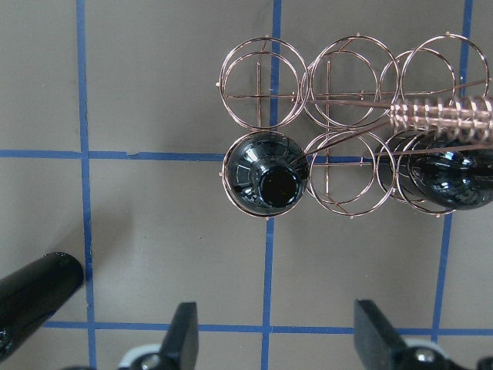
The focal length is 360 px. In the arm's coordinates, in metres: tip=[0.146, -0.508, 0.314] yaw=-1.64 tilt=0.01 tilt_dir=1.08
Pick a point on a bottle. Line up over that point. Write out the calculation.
Bottle: at (266, 169)
Spot straight below the gripper: (259, 207)
Gap right in the picture ~ -0.001 m
Gap up in the picture ~ 0.062 m
Picture right, in the arm's axes = (cos(yaw), sin(yaw)) = (cos(-1.64), sin(-1.64)) = (-0.069, -0.998)
Picture up, in the arm's axes = (-sin(yaw), cos(yaw)) = (0.998, -0.069)
Move = gap right * picture right + gap up * picture up = -0.001 * (-0.069, -0.998) + 0.062 * (0.998, -0.069) = (0.062, -0.003) m
Target = tip + move = (0.146, -0.508) + (0.062, -0.003) = (0.208, -0.511) m
Length of the move = sqrt(0.062**2 + (-0.003)**2) = 0.062 m
Lined up to begin with (within 0.02 m)? 0.062 >= 0.02, so no
